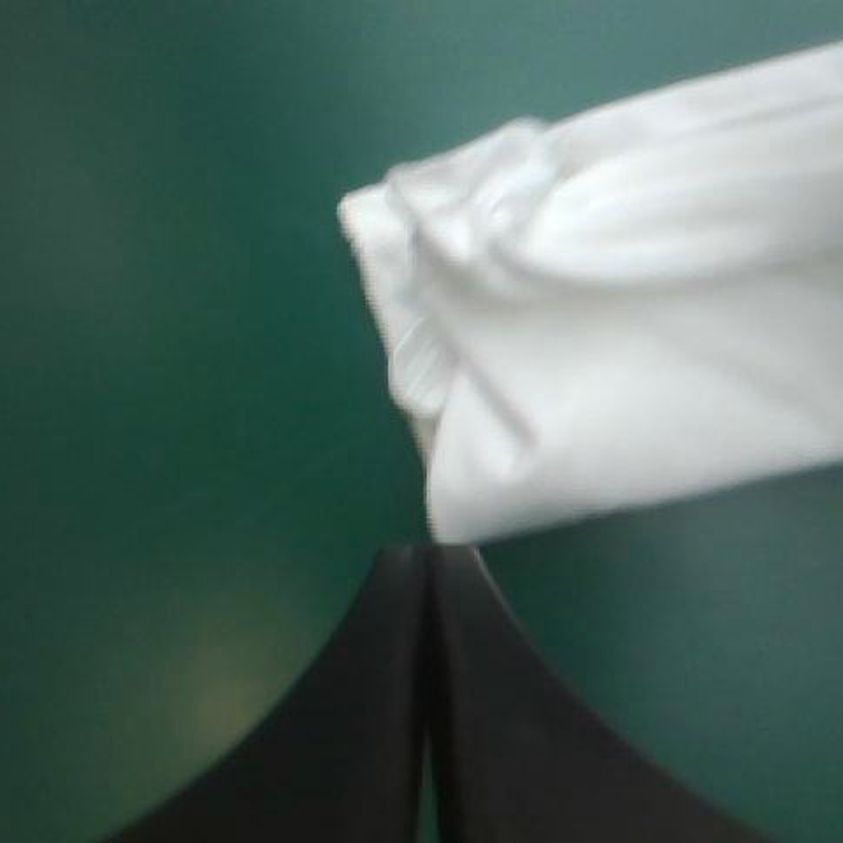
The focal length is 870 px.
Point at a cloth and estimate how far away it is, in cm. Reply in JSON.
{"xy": [715, 281], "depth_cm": 30.3}
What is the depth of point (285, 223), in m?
0.33
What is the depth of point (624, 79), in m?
0.32
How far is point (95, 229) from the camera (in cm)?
34.7
